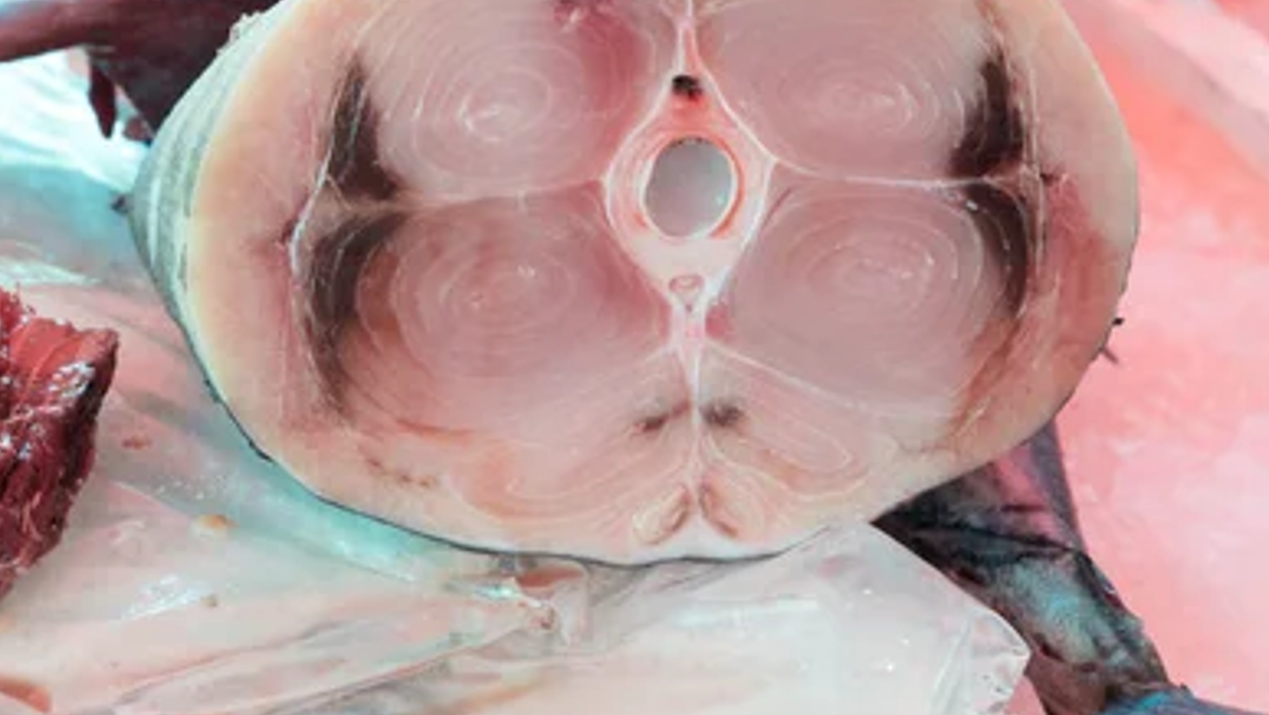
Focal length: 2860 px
(1) distance from camera to the large swordfish slice?
Solution: ~78.6 cm
(2) Give an estimate of the distance between the point at x=949, y=411 and the large swordfish slice at x=644, y=195.
Solution: ~10.7 cm
(3) Find the depth of the point at x=949, y=411.
Solution: ~80.7 cm
